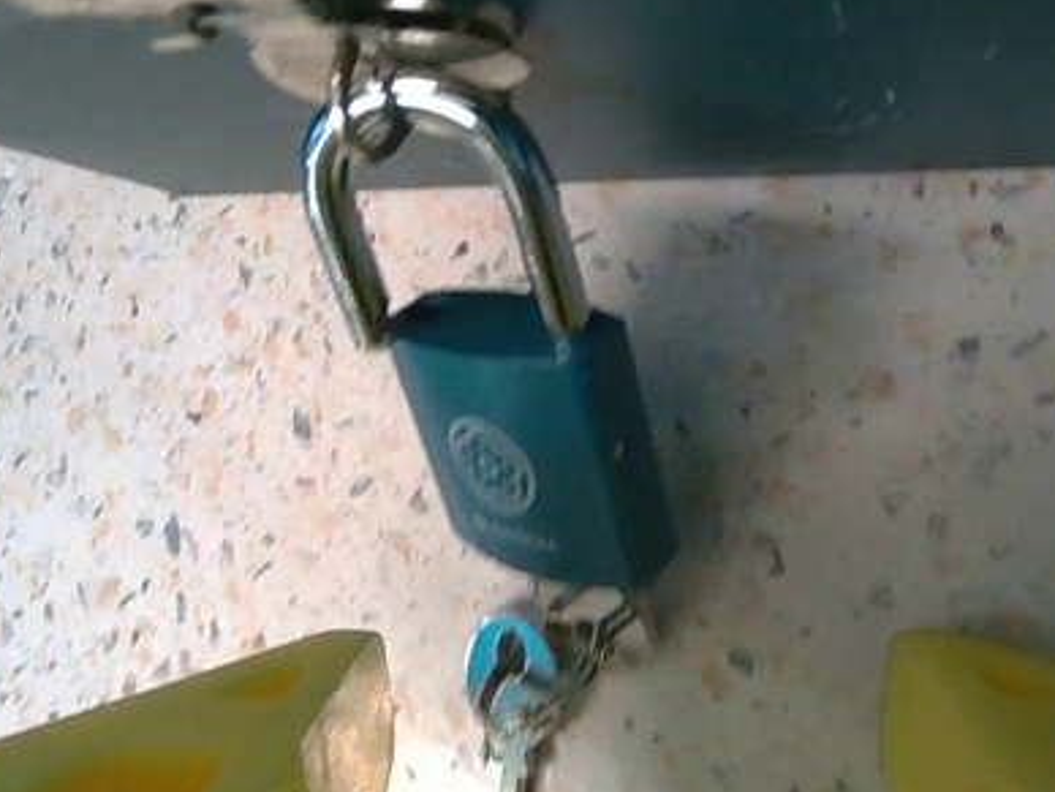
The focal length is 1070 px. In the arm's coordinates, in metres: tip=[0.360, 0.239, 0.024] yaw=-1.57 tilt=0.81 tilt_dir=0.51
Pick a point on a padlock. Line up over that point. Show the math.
Padlock: pixel (520, 385)
Going straight down, the gripper lands at: (698, 666)
Error right in the picture ≈ -0.002 m
Error up in the picture ≈ 0.025 m
Picture right, in the arm's axes = (cos(yaw), sin(yaw)) = (cos(-1.57), sin(-1.57)) = (0.001, -1.000)
Picture up, in the arm's axes = (-sin(yaw), cos(yaw)) = (1.000, 0.001)
Move = error right * picture right + error up * picture up = -0.002 * (0.001, -1.000) + 0.025 * (1.000, 0.001) = (0.025, 0.002) m
Target = tip + move = (0.360, 0.239) + (0.025, 0.002) = (0.385, 0.241) m
Distance to move = sqrt(0.025^2 + 0.002^2) = 0.025 m
Lined up already (within 0.02 m)? 0.025 >= 0.02, so no
